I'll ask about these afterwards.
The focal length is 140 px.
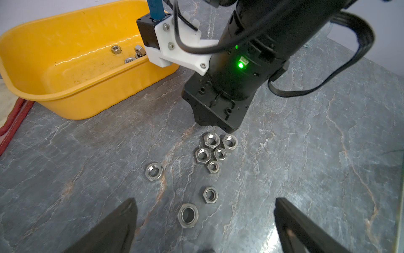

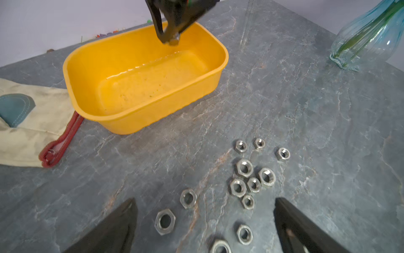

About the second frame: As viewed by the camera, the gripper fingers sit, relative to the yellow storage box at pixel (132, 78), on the right.
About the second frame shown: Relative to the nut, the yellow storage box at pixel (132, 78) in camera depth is farther.
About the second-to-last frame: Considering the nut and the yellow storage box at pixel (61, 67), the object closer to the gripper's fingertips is the nut.
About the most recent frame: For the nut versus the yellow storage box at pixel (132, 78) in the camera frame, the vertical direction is down.
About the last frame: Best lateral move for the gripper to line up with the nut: left.
